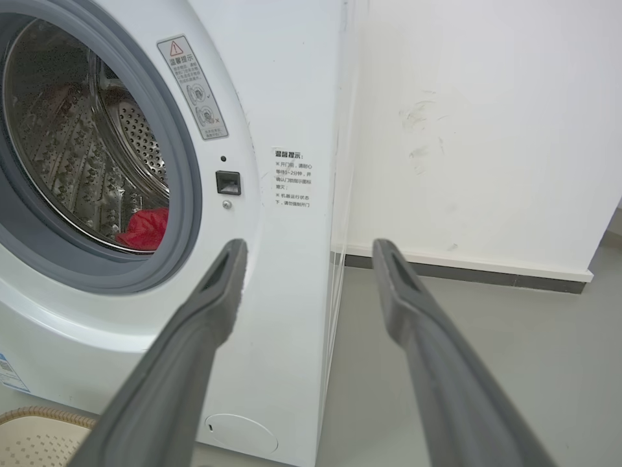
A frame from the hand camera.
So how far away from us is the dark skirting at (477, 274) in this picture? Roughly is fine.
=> It's 0.93m away.
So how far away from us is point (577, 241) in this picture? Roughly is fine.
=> It's 0.84m away.
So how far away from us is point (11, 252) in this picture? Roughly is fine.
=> It's 0.40m away.
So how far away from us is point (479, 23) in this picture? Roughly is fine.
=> It's 0.67m away.
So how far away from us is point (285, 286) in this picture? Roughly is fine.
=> It's 0.31m away.
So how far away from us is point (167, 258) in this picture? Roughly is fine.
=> It's 0.35m away.
